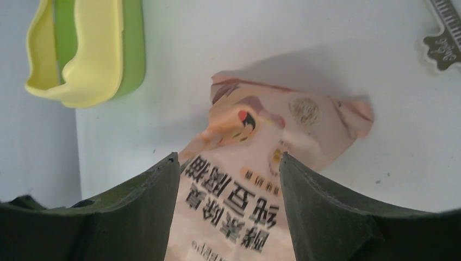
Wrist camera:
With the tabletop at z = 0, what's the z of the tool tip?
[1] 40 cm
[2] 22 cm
2
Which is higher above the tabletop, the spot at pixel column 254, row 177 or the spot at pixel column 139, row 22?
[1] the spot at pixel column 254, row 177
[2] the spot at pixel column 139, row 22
1
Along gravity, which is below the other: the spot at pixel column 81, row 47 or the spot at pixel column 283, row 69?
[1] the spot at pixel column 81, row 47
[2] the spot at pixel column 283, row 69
2
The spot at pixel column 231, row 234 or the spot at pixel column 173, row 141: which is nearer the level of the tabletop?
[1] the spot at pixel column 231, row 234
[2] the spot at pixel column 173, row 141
2
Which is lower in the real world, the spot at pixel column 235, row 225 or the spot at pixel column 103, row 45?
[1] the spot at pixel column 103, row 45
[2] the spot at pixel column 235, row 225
1
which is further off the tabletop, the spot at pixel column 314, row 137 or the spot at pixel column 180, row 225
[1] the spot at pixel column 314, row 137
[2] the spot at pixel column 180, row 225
2
